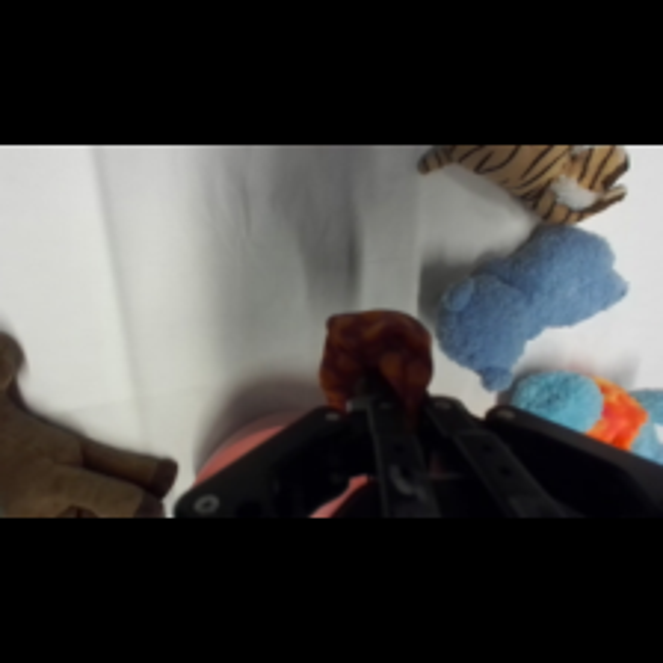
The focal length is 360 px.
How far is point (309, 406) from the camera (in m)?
0.321
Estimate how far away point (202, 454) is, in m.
0.321
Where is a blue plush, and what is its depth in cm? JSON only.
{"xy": [563, 276], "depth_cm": 26.1}
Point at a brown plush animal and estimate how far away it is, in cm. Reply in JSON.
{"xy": [560, 182], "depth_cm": 24.5}
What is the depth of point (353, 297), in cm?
29.8
